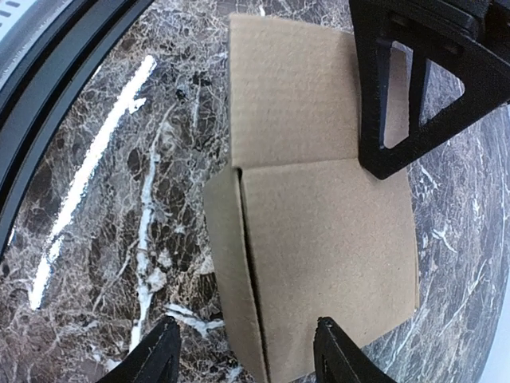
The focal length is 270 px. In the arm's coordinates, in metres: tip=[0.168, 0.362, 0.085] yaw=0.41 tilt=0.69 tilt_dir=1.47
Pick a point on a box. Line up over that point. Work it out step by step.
Box: pixel (312, 235)
Going straight down, the gripper lands at: (204, 291)
Gap right in the picture ≈ 0.029 m
Gap up in the picture ≈ 0.036 m
Picture right, in the arm's axes = (cos(yaw), sin(yaw)) = (cos(0.41), sin(0.41)) = (0.917, 0.399)
Picture up, in the arm's axes = (-sin(yaw), cos(yaw)) = (-0.399, 0.917)
Move = gap right · picture right + gap up · picture up = 0.029 · (0.917, 0.399) + 0.036 · (-0.399, 0.917) = (0.012, 0.045) m
Target = tip + move = (0.168, 0.362) + (0.012, 0.045) = (0.180, 0.407) m
Distance to move = √(0.012² + 0.045²) = 0.047 m
Lined up before the move (within 0.02 m)? 0.047 ≥ 0.02, so no
